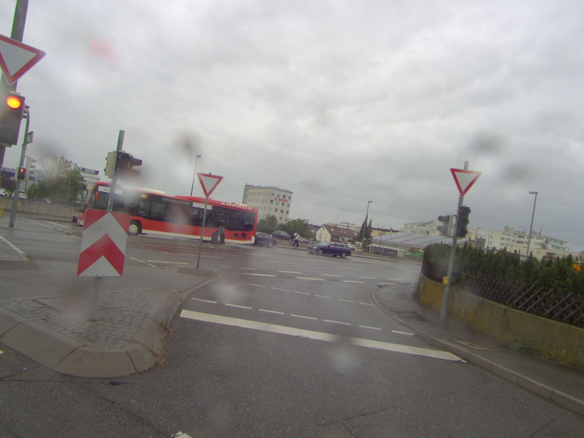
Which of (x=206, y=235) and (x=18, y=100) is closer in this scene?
(x=18, y=100)

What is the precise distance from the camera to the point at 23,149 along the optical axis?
21.3ft

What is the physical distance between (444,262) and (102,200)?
19160mm

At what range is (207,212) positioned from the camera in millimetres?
28796

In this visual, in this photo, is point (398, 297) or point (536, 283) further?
point (398, 297)

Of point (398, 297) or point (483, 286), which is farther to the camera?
point (398, 297)

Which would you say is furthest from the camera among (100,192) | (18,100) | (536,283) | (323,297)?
(100,192)

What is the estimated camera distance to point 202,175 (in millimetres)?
11301

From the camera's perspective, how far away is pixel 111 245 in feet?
13.9

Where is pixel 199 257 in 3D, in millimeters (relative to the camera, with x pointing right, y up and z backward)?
(-4396, -1736, -17093)

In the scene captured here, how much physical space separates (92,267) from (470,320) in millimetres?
9909

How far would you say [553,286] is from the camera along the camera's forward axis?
705 cm

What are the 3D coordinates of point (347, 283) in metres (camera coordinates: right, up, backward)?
(2.55, -2.86, -16.55)

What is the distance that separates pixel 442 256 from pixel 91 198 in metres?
19.4

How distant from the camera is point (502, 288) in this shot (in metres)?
8.19

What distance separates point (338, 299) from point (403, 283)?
1160 centimetres

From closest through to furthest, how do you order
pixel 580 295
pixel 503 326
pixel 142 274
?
pixel 580 295 < pixel 503 326 < pixel 142 274

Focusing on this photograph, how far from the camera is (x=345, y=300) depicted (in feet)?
36.4

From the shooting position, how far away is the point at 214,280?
10.4m

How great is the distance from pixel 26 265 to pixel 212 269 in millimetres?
4933

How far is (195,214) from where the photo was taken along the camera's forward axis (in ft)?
83.3

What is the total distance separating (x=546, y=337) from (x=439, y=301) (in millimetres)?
4461

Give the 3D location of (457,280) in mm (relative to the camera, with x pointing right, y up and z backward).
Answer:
(4939, -1755, -10644)
